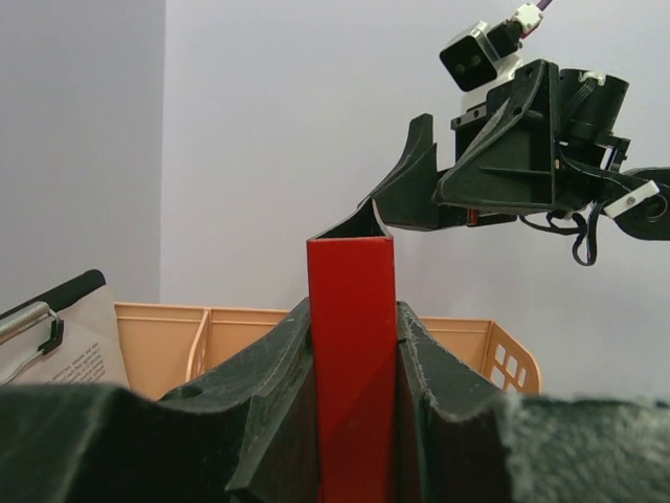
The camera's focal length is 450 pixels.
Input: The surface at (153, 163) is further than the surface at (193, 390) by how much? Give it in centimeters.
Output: I'd say 53.1 cm.
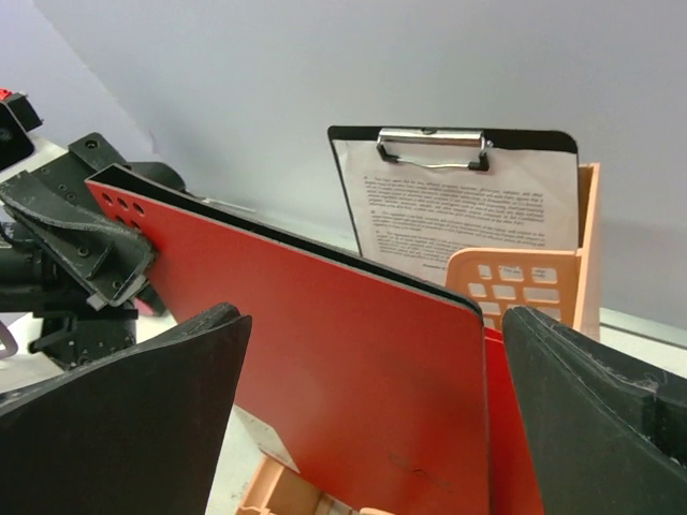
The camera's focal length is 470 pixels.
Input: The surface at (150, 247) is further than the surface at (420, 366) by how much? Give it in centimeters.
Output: I'd say 8.4 cm.
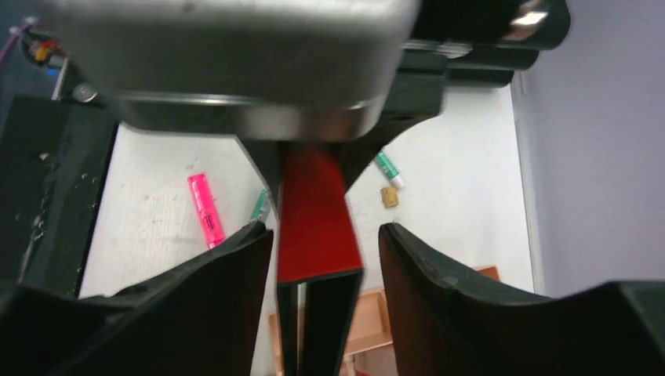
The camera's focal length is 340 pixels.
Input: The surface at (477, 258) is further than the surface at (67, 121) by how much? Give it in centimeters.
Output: I'd say 9.3 cm.
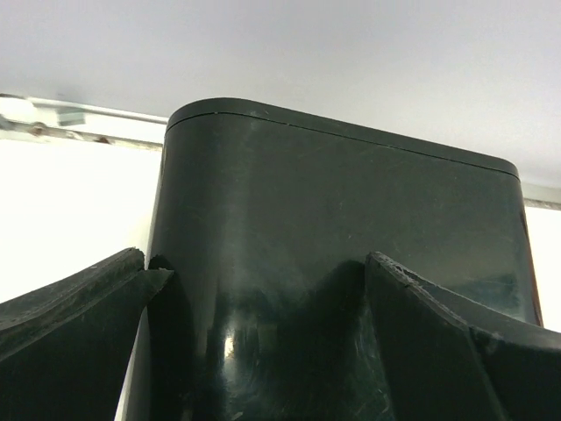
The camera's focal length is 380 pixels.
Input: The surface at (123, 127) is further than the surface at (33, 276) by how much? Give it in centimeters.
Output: I'd say 5.7 cm.
